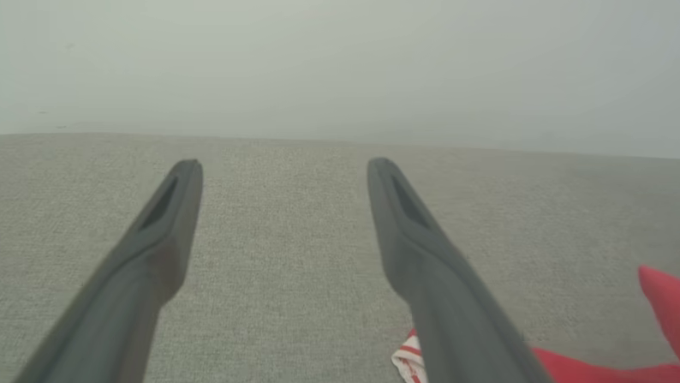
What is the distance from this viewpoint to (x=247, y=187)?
1.266 feet

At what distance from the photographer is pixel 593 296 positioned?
0.32 metres

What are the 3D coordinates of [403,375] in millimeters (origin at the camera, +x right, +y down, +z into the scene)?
(35, 103, 251)

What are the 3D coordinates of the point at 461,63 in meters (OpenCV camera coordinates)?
(0.187, -0.199, 0.652)

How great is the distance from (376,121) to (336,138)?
72 millimetres

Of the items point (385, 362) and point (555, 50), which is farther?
point (555, 50)

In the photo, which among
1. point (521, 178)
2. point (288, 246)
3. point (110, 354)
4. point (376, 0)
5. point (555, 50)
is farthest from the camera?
point (555, 50)

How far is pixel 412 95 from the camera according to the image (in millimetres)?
673

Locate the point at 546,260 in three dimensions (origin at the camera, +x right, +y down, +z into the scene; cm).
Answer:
(15.9, 5.2, 34.7)

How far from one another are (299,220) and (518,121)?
0.52m

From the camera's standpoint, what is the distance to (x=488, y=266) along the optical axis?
331 millimetres

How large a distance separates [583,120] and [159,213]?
0.81 metres

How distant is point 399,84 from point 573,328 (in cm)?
45.0

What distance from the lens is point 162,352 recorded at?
0.24m

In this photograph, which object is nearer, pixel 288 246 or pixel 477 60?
pixel 288 246

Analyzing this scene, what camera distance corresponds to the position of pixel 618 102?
2.383 feet

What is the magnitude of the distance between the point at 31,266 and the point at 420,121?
57.4 cm

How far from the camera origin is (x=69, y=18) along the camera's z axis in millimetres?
545

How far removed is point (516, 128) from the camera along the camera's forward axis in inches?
28.80

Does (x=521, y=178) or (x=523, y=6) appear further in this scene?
(x=523, y=6)

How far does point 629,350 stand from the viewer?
288mm

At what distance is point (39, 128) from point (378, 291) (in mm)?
653

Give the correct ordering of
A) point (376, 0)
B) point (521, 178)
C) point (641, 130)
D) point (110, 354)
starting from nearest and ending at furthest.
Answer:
point (110, 354)
point (521, 178)
point (376, 0)
point (641, 130)
